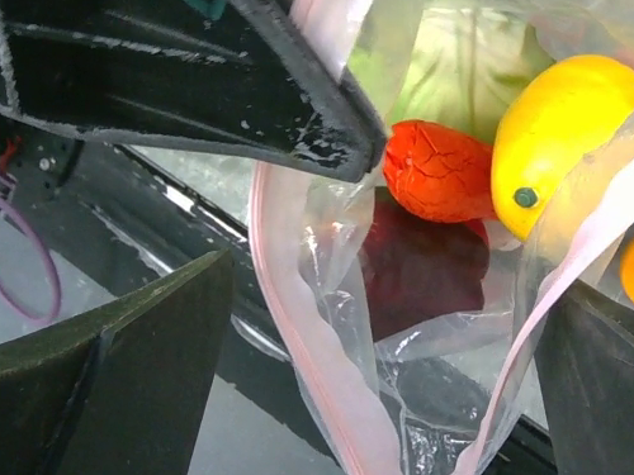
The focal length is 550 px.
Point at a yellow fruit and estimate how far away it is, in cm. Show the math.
Location: (575, 104)
Opposite edges: (493, 201), (613, 59)
Apparent size = √((613 − 493)² + (201 − 59)²) = 186 px
Physical size ≈ 7.0 cm
Distance from the camera = focal length × physical size ÷ apparent size = 550 × 7.0 ÷ 186 = 20.7 cm
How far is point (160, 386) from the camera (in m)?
0.103
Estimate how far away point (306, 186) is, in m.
0.159
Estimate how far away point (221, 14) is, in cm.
11.5
